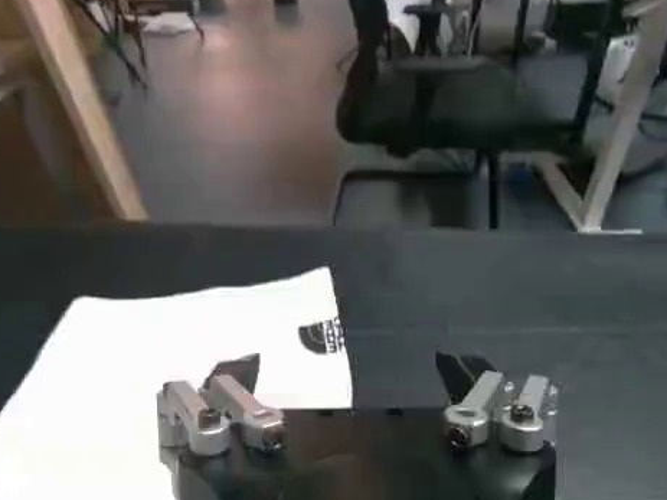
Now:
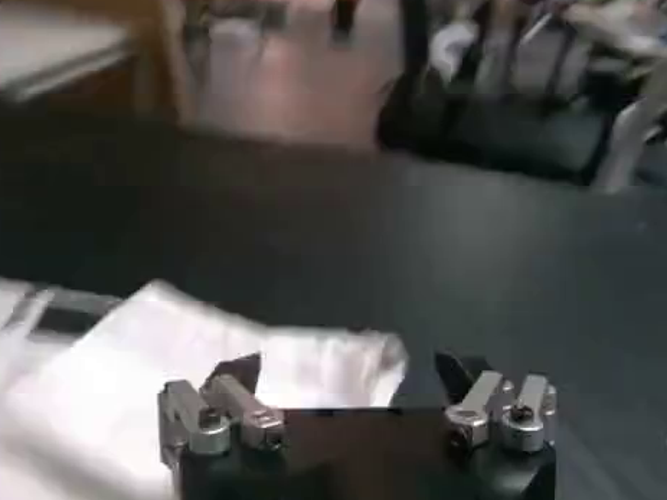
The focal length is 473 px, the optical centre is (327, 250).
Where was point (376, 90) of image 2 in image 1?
[332, 64]
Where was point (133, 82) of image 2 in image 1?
[24, 126]
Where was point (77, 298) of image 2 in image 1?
out of view
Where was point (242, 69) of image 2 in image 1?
[184, 67]
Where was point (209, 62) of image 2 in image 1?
[147, 65]
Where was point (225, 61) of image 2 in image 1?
[164, 60]
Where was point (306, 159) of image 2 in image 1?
[231, 259]
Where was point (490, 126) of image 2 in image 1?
[470, 93]
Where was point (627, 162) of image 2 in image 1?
[634, 109]
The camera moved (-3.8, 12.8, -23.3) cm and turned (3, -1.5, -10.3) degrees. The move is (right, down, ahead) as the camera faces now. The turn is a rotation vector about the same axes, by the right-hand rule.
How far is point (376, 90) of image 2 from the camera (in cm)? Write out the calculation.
In image 1: (332, 64)
Lens distortion: small
With the camera's turn undone = (332, 64) rotated by (-3, 1.5, 10.3) degrees = (375, 97)
Shift in y = 97 - 90 = 7 px, too small to triangulate
Depth by eye ~ 356.8 cm
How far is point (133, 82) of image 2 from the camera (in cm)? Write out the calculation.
In image 1: (24, 126)
Lens distortion: small
With the camera's turn undone = (24, 126) rotated by (-3, 1.5, 10.3) degrees = (69, 104)
Shift in x = 69 - 133 = -64 px
Pixels from centre = 69 - 327 = -258 px
Depth = (focal length * move right - pixels from centre * move ahead) / shift = (473 * (-3.8) - (-258) * (-23.3)) / (-64) = (-1797.4 - 6011.4) / (-64) = -7808.8 / (-64) = 122.0 cm
